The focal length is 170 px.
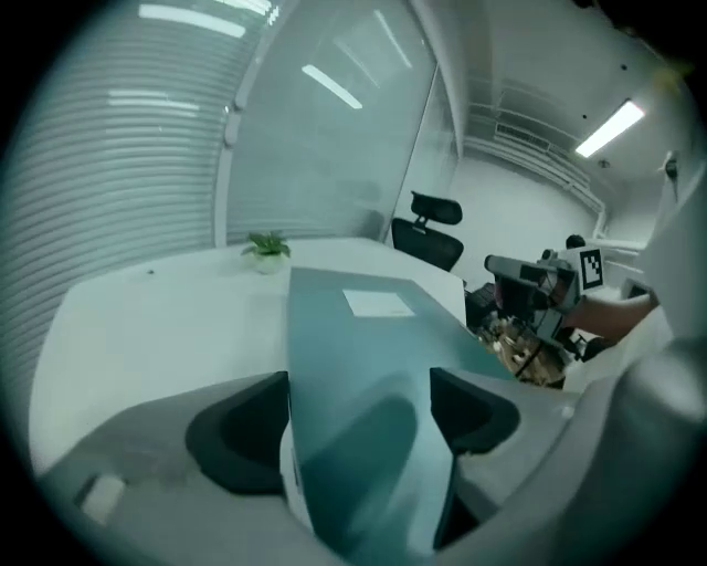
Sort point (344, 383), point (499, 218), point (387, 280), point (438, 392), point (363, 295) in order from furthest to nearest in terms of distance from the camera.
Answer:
1. point (499, 218)
2. point (387, 280)
3. point (363, 295)
4. point (344, 383)
5. point (438, 392)

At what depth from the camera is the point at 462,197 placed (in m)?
2.381

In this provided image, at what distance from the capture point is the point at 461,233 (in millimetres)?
2499

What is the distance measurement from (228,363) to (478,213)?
3316 millimetres

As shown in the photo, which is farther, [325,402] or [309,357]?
[309,357]

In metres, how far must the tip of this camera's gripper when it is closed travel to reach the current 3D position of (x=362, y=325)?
0.058

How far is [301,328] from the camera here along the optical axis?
0.460 ft

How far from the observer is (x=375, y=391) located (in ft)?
0.341

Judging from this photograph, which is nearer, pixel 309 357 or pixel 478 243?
pixel 309 357

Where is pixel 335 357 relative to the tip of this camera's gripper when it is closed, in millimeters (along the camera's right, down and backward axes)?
(-25, 2, -13)

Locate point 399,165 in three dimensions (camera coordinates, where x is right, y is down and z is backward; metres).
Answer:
(0.268, -0.767, -0.905)

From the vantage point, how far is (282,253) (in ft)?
1.009

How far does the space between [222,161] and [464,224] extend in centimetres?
313.5

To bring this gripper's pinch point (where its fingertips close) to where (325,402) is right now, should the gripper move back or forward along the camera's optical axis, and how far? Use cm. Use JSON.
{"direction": "back", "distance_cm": 2.0}

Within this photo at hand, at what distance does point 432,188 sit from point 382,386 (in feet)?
7.202

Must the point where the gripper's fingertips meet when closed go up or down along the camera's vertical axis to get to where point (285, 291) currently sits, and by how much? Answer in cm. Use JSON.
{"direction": "up", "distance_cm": 4.5}

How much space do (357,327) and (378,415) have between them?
0.084 meters

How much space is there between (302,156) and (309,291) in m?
0.501

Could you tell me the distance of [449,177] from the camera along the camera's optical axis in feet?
7.071

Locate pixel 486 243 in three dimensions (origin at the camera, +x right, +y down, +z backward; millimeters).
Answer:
(2145, -704, -2314)

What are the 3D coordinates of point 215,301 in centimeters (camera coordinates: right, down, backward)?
(-20.7, 2.2, -20.3)

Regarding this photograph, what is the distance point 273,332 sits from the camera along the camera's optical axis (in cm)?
19.2

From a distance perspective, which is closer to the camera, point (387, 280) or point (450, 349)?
point (450, 349)

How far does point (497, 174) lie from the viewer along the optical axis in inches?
78.60

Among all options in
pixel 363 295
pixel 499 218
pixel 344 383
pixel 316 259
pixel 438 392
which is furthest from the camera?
pixel 499 218

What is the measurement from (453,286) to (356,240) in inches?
19.57

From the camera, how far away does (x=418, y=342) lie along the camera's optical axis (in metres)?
0.163
